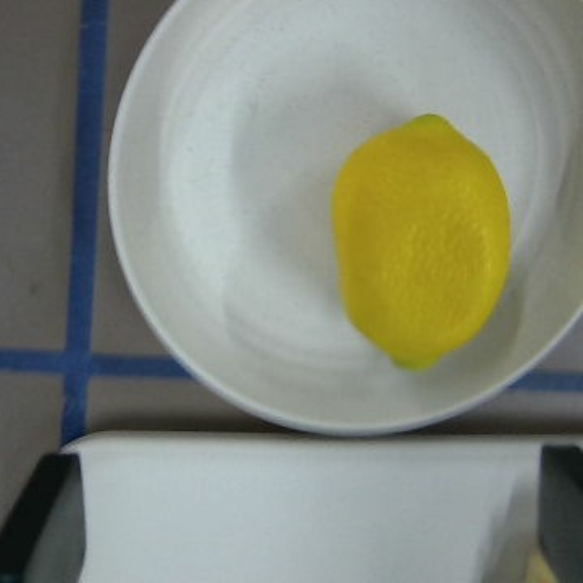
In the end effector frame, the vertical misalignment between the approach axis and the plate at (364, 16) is 0.11 m up.
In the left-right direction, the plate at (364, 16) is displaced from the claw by 0.03 m to the right.
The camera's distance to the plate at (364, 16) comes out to 0.28 m.
